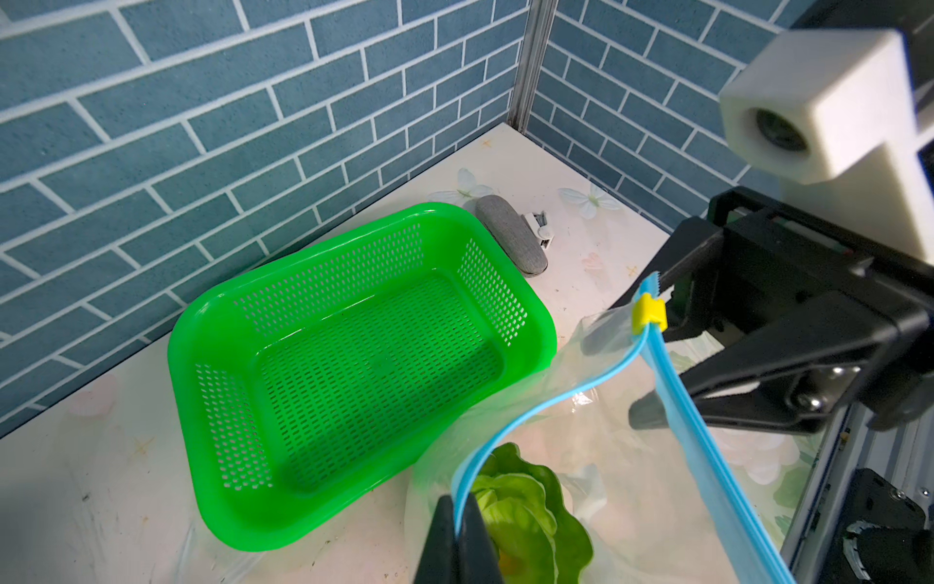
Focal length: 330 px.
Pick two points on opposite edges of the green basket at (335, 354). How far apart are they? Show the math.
Physical size ≈ 25.9 cm
Edge pixels: (274, 262), (408, 465)
Size in the image = √((408 − 274)² + (465 − 262)²) = 243 px
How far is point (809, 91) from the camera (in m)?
0.080
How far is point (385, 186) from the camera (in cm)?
57.4
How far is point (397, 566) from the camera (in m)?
0.340
